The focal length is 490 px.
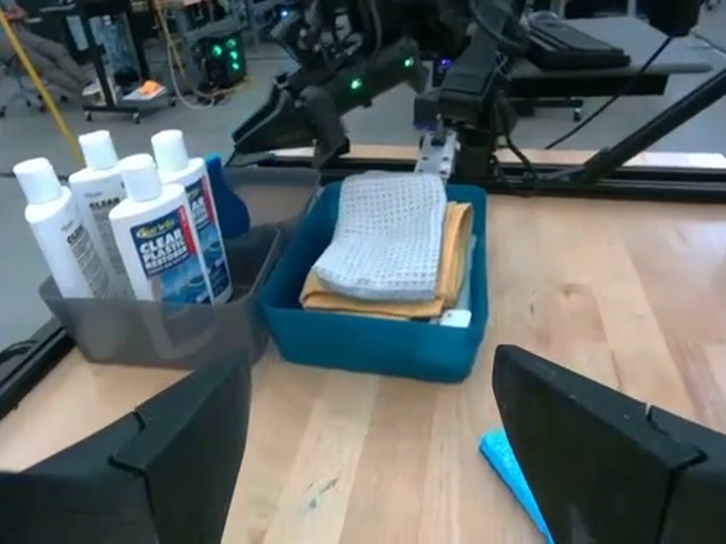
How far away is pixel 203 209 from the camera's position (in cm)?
44.0

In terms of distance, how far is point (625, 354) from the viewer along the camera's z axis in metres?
0.434

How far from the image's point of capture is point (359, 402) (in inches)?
15.55

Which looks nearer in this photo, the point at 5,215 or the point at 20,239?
the point at 20,239

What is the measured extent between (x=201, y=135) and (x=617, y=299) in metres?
3.441

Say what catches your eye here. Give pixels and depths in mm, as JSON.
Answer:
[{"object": "dark grey tray", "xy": [138, 325], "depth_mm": 398}]

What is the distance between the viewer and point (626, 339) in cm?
45.0

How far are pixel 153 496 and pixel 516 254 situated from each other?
1.808 ft

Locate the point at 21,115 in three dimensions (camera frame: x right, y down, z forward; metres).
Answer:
(-3.106, -1.428, 4.194)

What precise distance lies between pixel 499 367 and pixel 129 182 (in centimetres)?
33.2

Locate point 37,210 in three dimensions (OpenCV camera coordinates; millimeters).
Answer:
(-255, -48, 361)

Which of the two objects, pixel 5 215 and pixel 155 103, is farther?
pixel 155 103

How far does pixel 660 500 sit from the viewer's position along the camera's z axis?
0.064 meters

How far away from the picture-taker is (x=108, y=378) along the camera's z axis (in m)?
0.420

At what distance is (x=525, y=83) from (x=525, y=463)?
1.064m

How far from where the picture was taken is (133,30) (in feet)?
12.897

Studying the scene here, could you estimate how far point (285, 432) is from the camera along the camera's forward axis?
37.1 cm

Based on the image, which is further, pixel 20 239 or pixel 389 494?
pixel 20 239
